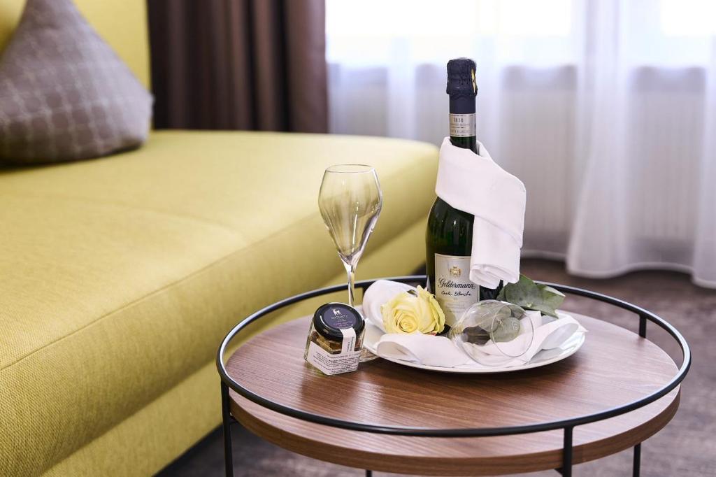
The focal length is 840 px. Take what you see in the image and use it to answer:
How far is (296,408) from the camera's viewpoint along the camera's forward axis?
872 mm

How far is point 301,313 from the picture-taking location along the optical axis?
5.88ft

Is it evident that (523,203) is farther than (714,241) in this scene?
No

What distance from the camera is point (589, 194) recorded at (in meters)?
2.72

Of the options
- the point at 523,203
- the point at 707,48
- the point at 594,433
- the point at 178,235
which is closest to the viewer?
the point at 594,433

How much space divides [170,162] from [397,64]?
107 centimetres

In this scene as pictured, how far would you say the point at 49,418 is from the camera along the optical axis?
42.1 inches

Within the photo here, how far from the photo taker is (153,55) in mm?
3109

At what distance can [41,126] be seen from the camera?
2041 millimetres

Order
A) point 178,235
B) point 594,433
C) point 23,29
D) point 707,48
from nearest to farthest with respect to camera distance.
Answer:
point 594,433 < point 178,235 < point 23,29 < point 707,48

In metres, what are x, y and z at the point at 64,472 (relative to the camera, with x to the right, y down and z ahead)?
(-0.40, 0.32, 1.15)

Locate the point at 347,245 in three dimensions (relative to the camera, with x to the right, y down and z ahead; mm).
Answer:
(-13, 9, 1028)

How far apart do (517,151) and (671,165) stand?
50cm

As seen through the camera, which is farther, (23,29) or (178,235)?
(23,29)

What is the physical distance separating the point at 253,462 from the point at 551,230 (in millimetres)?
1650

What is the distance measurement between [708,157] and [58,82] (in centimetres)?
187

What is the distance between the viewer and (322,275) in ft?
5.89

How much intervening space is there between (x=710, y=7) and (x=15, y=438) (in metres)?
2.27

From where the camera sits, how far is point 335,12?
2969mm

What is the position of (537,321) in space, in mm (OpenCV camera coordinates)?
(207, 96, 972)

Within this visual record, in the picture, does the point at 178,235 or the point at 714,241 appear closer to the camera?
the point at 178,235

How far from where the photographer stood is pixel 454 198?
979 mm

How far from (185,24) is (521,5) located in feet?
3.95
